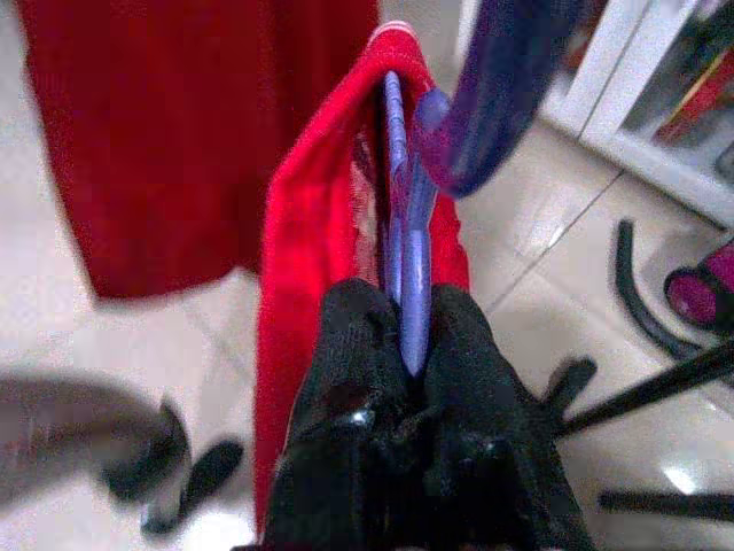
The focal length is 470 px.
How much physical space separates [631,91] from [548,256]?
1.072 feet

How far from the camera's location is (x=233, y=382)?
2.580 ft

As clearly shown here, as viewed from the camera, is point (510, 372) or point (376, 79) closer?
point (510, 372)

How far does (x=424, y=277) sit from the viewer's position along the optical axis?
76mm

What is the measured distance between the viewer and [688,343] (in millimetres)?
805

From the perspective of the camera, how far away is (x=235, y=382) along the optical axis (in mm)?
786

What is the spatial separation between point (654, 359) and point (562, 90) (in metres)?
0.549

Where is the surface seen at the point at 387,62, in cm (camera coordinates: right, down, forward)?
(0.5, -5.6, 12.6)

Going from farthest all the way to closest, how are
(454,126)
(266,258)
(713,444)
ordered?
1. (713,444)
2. (266,258)
3. (454,126)

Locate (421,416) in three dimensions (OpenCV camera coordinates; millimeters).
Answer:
(7, 20, 63)

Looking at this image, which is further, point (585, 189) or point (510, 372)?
point (585, 189)

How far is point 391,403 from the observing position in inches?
2.50

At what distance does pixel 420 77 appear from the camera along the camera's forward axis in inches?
4.99

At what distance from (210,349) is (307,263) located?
74.4 cm

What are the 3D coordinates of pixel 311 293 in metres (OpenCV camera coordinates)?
(-0.016, 0.007, 0.132)

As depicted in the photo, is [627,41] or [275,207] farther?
[627,41]

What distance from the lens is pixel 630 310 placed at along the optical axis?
2.716 feet

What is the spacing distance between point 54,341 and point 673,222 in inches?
46.95

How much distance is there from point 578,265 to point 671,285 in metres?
0.160

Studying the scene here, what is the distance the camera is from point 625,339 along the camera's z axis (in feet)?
2.666

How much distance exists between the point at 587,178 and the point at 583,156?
5.8cm

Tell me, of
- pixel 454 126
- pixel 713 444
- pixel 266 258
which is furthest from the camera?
pixel 713 444

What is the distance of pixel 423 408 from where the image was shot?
66 mm
